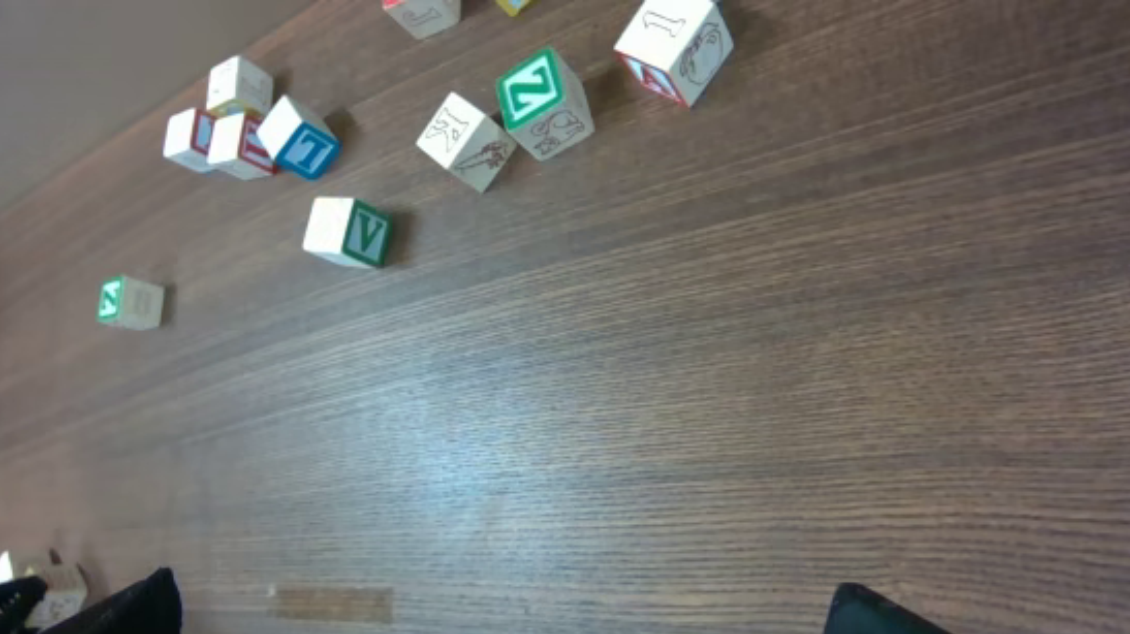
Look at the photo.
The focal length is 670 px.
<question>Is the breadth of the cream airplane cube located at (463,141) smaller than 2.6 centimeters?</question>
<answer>No.</answer>
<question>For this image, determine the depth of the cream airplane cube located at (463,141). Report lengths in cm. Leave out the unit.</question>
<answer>30.4</answer>
